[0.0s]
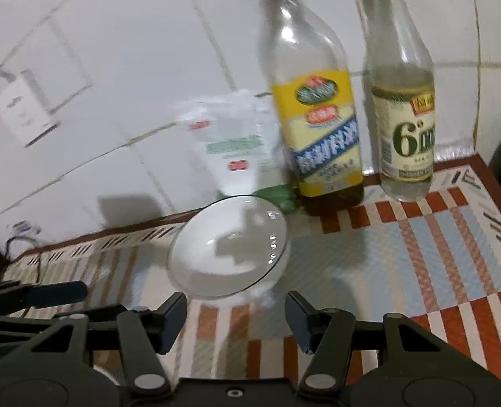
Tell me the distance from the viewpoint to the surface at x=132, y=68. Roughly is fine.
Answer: 28 centimetres.
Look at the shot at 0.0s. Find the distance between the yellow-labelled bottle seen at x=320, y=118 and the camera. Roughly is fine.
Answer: 25 centimetres.
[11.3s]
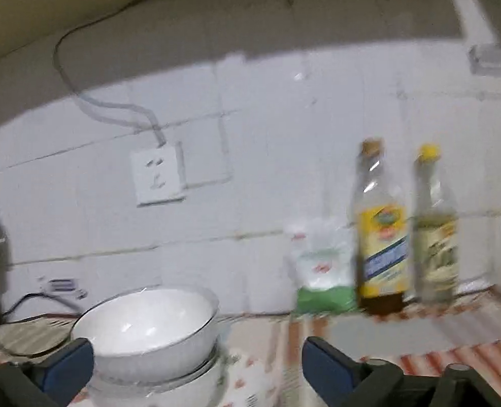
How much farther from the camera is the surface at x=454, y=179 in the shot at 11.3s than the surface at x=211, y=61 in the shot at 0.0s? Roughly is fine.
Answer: 30 centimetres.
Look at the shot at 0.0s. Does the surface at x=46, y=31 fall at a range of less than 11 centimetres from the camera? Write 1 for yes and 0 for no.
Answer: 0
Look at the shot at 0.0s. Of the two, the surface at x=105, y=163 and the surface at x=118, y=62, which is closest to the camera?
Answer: The surface at x=118, y=62.
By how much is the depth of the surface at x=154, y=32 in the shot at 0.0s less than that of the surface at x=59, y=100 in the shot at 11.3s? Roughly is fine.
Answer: 40 centimetres.
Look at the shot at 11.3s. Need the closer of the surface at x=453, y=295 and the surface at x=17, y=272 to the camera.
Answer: The surface at x=453, y=295.
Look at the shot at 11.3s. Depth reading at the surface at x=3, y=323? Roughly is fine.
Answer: 69 centimetres.
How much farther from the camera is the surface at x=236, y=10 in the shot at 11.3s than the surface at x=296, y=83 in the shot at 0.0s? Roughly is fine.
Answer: 37 centimetres.
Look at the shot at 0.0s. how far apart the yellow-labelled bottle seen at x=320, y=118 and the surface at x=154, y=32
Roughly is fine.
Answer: 19 centimetres.
